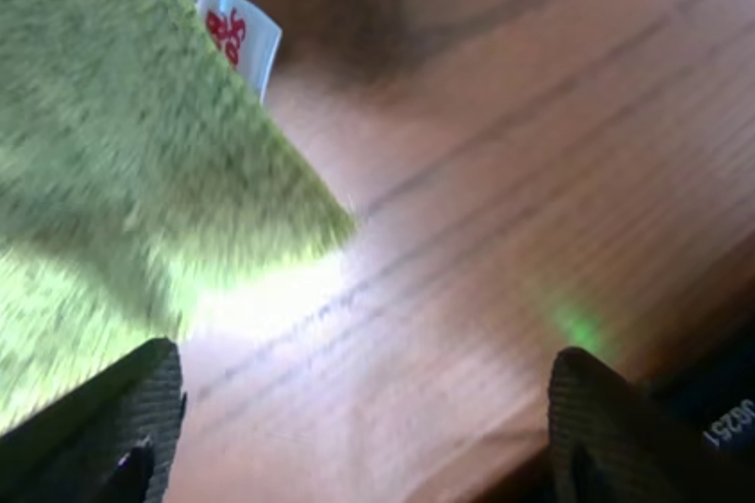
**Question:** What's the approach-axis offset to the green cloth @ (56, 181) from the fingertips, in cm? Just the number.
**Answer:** 2.0

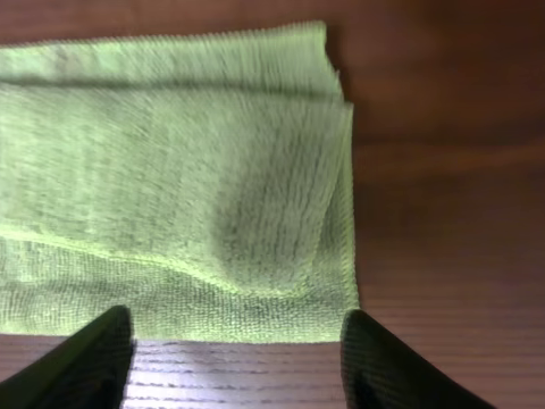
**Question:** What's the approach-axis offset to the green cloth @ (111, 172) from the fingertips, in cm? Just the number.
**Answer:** 8.0

